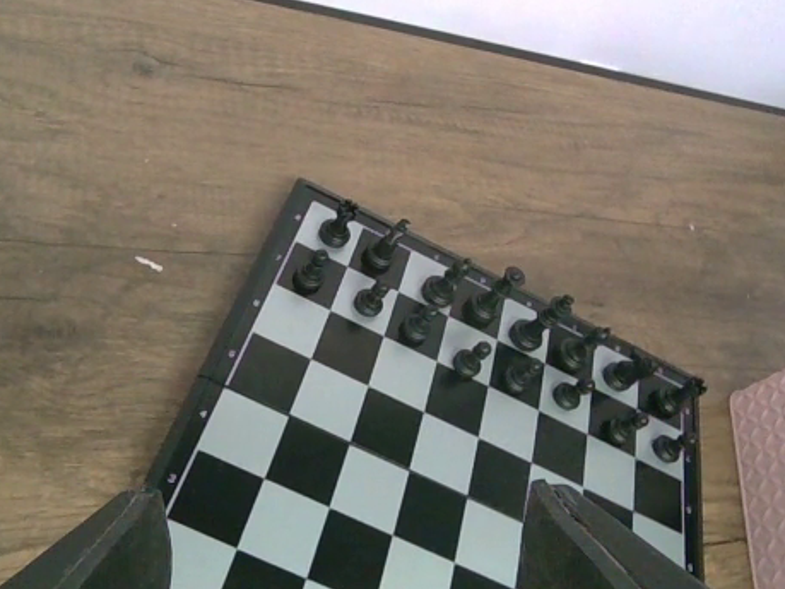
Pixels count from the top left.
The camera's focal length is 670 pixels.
On which side, left or right, of the fingers is the pink tray at (773, 500)?
Answer:
Right.
The gripper needs to line up with the board at (389, 466); what side-to-side move does that take?
Answer:
0.021 m to the right.
Would a 0.37 m advance of the TCP along its approach vector fall short of the pink tray at (773, 500)? Reply YES or NO.
Answer:
NO.
